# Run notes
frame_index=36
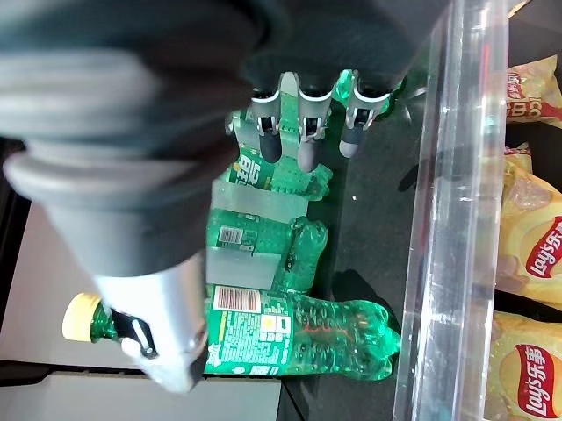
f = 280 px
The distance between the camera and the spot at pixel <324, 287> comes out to 37.2 cm.
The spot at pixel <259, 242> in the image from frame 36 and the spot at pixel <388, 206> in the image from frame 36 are 18.5 cm apart.
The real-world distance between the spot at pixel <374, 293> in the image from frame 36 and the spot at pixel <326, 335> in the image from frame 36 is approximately 9.1 cm.
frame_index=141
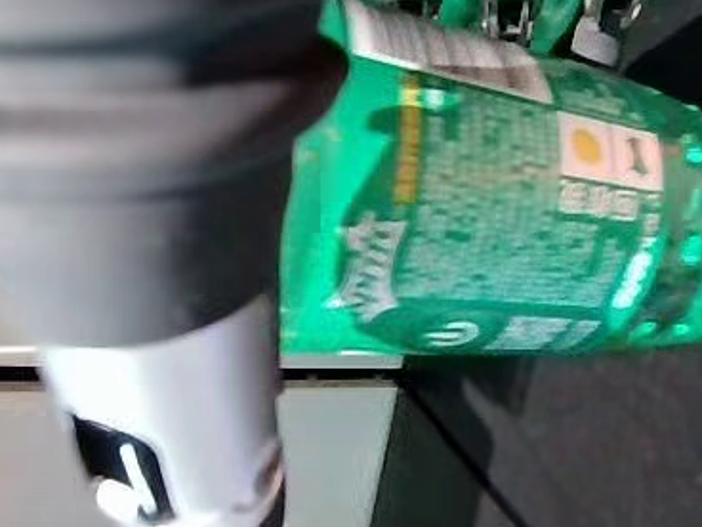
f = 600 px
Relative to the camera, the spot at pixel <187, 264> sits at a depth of 6.3 cm.
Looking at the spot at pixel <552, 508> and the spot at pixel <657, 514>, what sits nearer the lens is the spot at pixel <657, 514>.
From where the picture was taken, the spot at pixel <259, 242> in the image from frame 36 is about 40.3 cm away.
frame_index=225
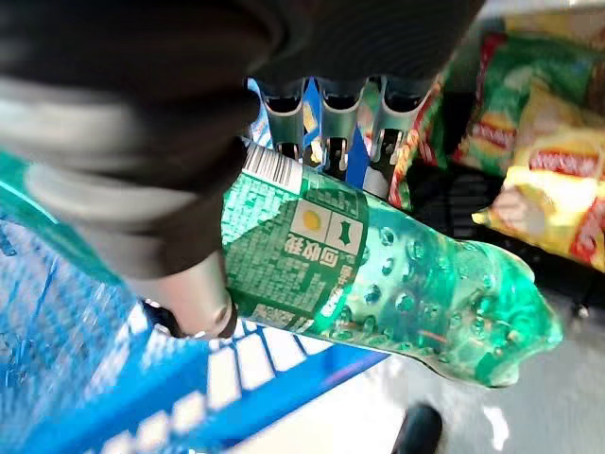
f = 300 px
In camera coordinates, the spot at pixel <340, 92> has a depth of 12.9 cm.
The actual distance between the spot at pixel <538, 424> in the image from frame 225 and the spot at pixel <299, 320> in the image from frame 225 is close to 63.9 cm.
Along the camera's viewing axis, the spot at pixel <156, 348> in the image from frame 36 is 7.9 cm out.
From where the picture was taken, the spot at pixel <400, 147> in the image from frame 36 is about 28.2 cm away.
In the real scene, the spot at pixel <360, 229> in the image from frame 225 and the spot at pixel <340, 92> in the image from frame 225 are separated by 6.0 cm, point to point.
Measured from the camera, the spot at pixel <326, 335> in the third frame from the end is 22.2 cm away.
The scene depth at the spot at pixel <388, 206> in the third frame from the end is 28.7 cm.
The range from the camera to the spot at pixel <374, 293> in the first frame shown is 28.5 cm.
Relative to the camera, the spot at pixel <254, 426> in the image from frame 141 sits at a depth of 8.0 cm.
